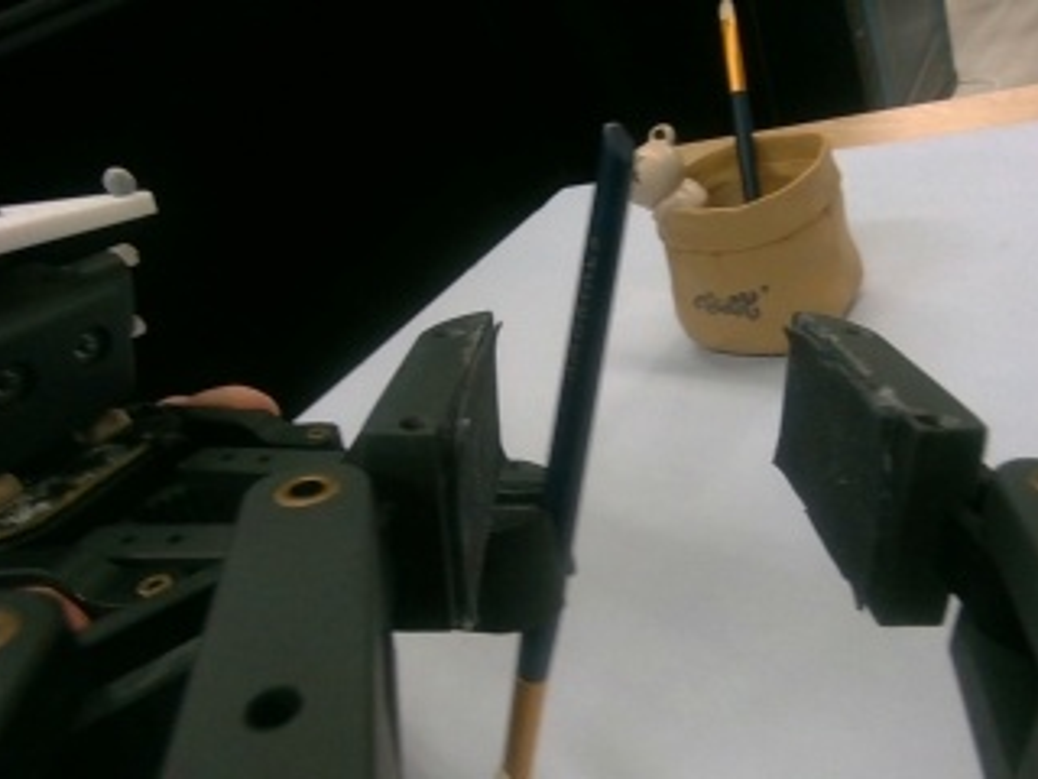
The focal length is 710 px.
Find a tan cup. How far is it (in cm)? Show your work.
Pixel: (763, 258)
Edges: (669, 269), (846, 226)
Span in pixels = √((846 − 669)² + (269 − 226)²) = 182 px
Physical span ≈ 7.5 cm
Distance from the camera = focal length × physical span / span in pixels = 710 × 7.5 / 182 = 29.3 cm
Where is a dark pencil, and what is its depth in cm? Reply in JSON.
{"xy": [744, 124], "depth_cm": 31.1}
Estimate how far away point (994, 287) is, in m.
0.291
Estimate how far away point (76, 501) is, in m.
0.143
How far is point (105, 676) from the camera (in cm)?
6.3
